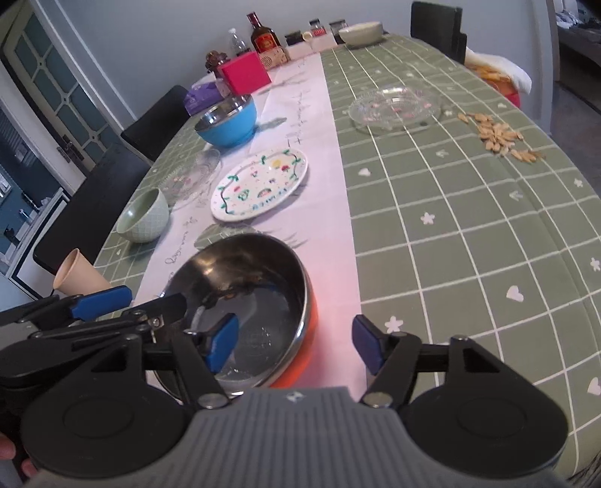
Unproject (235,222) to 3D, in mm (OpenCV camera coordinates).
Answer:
(-74, -38, 345)

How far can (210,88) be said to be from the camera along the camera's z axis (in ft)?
2.614

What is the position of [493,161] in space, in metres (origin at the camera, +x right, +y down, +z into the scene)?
(0.220, -0.101, 0.244)

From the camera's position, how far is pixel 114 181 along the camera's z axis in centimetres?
60.7

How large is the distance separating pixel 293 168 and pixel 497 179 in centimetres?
25.4

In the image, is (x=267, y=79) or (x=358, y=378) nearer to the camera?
(x=358, y=378)

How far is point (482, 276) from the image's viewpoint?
0.185 meters

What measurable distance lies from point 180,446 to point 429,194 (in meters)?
0.282

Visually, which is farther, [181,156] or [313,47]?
[313,47]

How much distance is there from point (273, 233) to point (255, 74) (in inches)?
25.92

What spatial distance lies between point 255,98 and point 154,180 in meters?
0.344

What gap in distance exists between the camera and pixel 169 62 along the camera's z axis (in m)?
0.939

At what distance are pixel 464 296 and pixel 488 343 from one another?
0.138 feet

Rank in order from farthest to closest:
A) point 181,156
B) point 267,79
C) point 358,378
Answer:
point 267,79 > point 181,156 > point 358,378

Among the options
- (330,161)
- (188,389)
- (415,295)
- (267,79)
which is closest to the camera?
(188,389)

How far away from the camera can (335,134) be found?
1.290 ft

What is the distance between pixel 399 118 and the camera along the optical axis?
36.0cm

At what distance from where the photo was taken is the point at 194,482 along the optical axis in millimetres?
32

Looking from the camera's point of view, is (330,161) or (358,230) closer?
(358,230)

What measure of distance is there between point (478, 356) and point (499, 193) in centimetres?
22.5

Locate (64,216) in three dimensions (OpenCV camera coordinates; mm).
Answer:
(-527, -83, 478)

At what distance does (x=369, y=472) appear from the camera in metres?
0.036

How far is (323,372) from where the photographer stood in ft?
0.633
